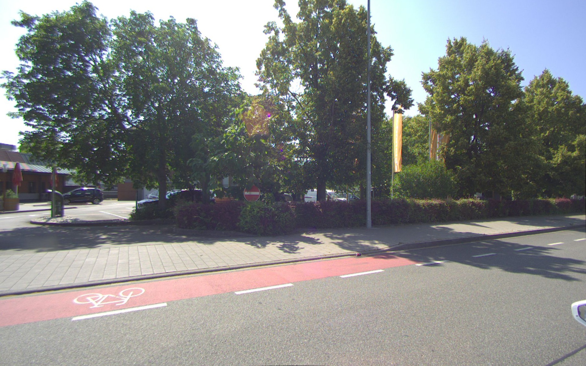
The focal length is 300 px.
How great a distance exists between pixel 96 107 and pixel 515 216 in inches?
894

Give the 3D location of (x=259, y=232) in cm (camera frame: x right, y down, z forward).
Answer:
(-117, 146, 971)

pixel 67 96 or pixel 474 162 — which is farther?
pixel 474 162

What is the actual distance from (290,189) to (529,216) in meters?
13.4

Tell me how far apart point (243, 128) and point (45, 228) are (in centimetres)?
836

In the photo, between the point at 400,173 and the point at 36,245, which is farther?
the point at 400,173

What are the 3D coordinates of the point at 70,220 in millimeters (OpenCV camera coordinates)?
(-10566, 1610, 14131)

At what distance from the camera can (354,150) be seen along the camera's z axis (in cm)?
1178

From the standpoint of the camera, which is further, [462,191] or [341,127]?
[462,191]

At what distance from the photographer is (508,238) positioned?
386 inches

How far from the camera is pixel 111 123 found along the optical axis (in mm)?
15785

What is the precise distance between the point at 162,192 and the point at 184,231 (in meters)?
7.26

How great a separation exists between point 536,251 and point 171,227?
11.3 meters

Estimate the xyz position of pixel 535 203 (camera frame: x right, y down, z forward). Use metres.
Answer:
(15.39, 1.11, 19.25)

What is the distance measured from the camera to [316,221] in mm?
10773

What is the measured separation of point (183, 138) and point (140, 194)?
3383cm

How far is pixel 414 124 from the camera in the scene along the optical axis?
70.4 feet

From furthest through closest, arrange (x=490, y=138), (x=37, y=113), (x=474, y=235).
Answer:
(x=490, y=138) > (x=37, y=113) > (x=474, y=235)

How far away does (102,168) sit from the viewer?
14.0 metres

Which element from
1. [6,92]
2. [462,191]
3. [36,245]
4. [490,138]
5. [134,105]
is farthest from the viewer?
[462,191]

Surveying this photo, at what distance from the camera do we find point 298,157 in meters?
14.0

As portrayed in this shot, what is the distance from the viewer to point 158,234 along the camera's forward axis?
31.6ft

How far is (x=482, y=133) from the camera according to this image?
18.8m
